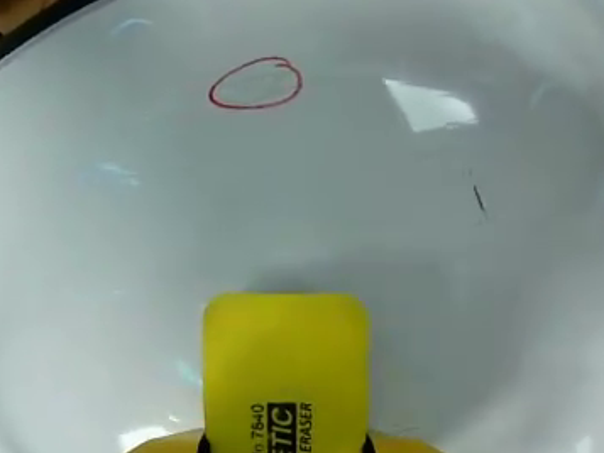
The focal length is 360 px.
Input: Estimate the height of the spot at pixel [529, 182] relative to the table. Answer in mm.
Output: approx. 0 mm
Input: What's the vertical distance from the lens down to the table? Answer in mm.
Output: approx. 129 mm
